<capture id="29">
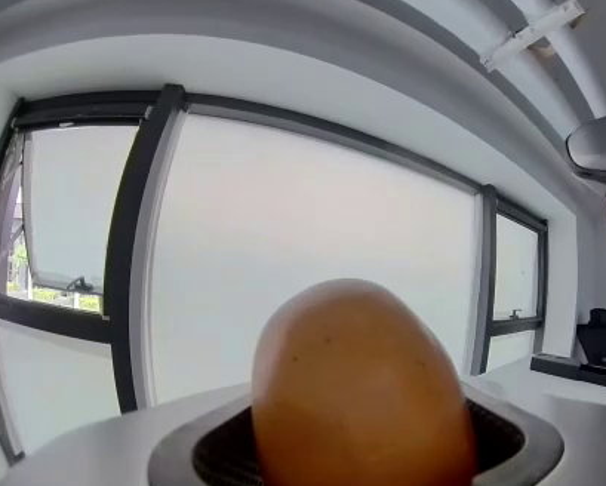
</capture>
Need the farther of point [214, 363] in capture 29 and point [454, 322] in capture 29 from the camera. Point [454, 322] in capture 29.
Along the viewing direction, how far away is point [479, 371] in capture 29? 869mm.
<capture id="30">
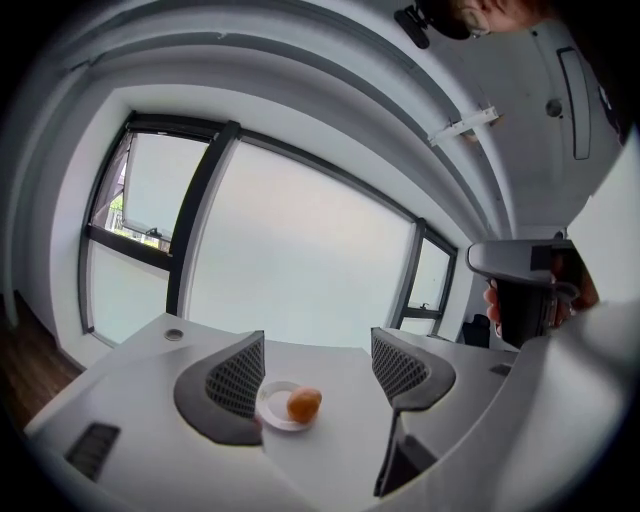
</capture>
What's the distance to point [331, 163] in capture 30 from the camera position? 887mm.
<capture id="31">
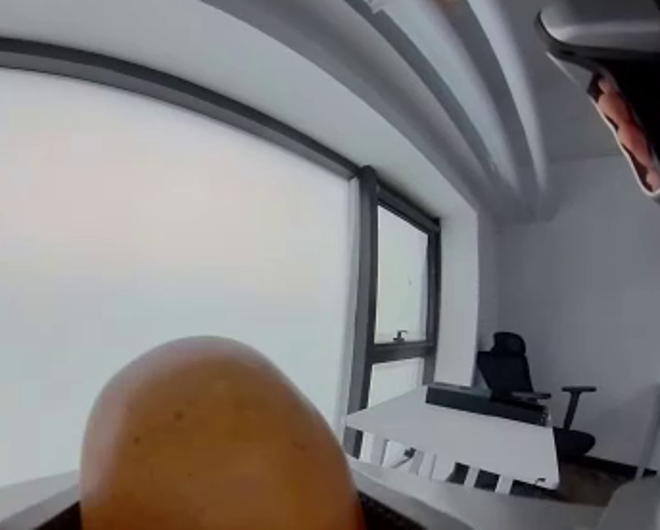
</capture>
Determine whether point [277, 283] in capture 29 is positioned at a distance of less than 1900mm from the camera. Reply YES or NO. YES.
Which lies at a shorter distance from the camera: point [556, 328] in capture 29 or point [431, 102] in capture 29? Point [431, 102] in capture 29.
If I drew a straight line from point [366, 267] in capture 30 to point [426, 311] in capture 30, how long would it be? 965mm.
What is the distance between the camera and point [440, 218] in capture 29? 1020mm.
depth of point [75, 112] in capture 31 547mm.
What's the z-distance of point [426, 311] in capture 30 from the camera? 1371mm.
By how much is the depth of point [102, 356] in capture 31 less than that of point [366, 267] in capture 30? 585mm.
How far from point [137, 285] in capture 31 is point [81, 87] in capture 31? 592mm.
